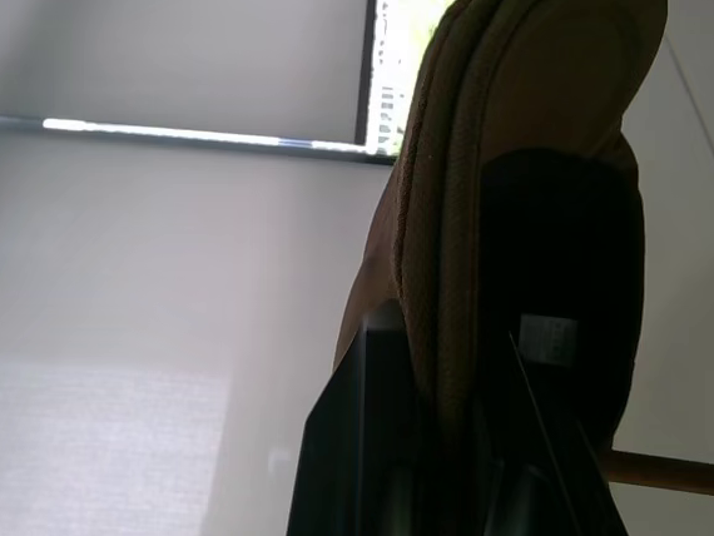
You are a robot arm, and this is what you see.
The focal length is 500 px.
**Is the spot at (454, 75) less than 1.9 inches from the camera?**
No.

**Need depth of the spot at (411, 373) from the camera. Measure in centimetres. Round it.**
Approximately 7 centimetres.

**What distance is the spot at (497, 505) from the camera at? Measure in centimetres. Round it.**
Approximately 6 centimetres.

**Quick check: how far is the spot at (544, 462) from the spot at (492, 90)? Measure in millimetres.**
Approximately 57 millimetres.

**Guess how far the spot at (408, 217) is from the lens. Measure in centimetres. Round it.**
Approximately 7 centimetres.

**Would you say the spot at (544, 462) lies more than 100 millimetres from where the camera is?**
No.

